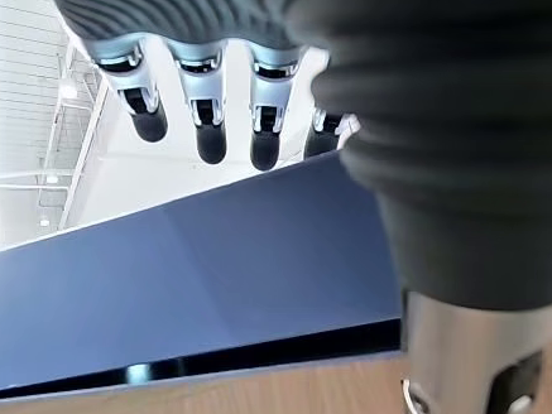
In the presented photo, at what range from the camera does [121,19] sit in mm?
87

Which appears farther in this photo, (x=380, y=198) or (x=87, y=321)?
(x=87, y=321)

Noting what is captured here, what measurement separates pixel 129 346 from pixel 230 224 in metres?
0.040

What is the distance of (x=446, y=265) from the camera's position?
69 mm

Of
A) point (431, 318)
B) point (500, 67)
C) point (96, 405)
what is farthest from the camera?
point (96, 405)

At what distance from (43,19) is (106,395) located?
2250 mm

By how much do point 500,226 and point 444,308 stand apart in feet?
0.063

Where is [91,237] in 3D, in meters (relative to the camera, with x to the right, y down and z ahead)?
(-0.045, 0.007, 0.093)

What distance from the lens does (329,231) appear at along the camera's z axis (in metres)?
0.089

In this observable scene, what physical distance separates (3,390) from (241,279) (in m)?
0.075

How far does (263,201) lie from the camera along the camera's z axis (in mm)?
90

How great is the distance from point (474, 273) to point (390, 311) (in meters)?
0.026

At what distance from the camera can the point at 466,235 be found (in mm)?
65

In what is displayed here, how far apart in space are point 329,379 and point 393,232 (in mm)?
569

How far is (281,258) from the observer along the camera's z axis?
0.292 ft

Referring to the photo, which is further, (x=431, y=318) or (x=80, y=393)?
(x=80, y=393)

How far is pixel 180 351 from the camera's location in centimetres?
9.0

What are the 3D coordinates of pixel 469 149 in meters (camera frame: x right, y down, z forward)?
(0.027, -0.008, 0.060)

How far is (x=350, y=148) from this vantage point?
0.237 feet

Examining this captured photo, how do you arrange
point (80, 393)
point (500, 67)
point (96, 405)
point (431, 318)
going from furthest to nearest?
point (96, 405) > point (80, 393) > point (431, 318) > point (500, 67)

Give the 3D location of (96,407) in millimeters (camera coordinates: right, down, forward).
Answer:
(-72, 80, 143)

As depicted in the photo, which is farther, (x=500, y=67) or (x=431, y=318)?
(x=431, y=318)

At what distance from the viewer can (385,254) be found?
9.0cm
